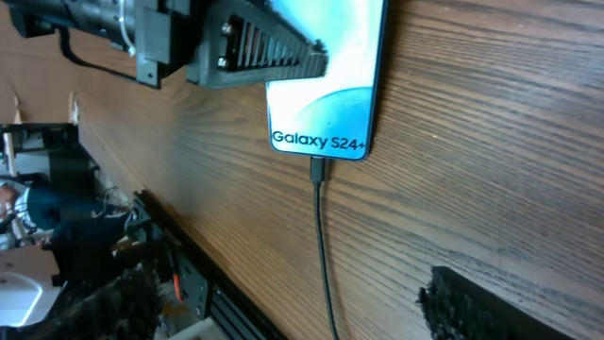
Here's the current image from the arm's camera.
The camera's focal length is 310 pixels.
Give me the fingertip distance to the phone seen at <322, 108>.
Around 0.145 metres to the phone seen at <322, 108>.
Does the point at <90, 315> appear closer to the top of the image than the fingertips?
No.
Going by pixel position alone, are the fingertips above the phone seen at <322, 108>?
No.
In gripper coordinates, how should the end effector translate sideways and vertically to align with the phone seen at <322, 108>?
You'd move 0.015 metres to the right and 0.020 metres up.
